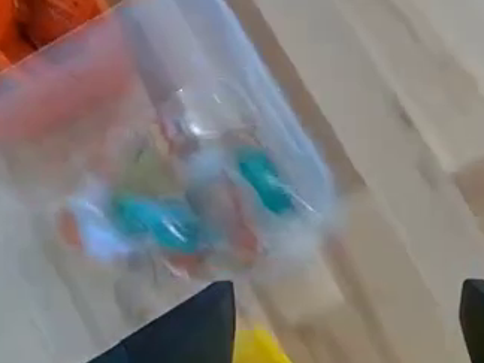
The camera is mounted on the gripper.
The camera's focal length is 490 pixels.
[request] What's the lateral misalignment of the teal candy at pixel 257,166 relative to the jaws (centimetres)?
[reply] 4.3 left
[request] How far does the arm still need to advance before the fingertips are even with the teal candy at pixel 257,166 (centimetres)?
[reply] 18.5
